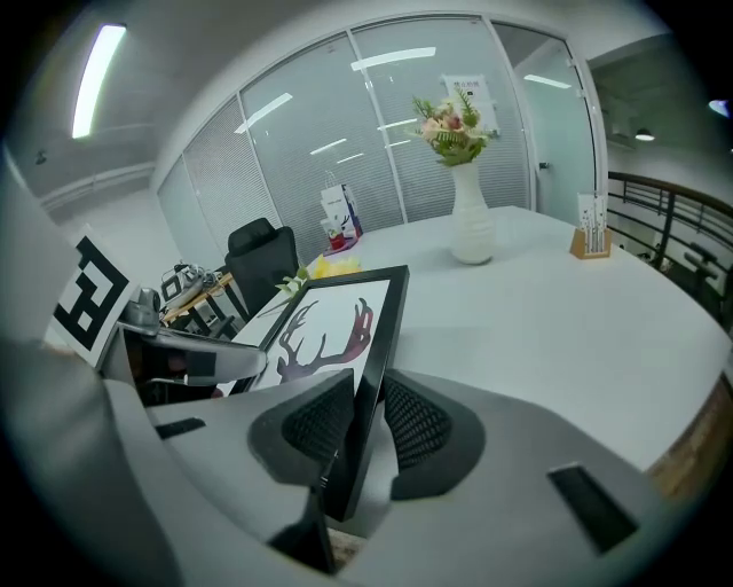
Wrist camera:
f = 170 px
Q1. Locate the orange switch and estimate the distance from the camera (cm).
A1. I don't see the orange switch anywhere in the frame.

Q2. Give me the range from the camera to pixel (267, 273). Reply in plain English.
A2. Its depth is about 105.9 cm.

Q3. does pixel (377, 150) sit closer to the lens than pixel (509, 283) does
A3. no

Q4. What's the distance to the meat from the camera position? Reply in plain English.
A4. I'd need a view that shows the meat, and this one doesn't.

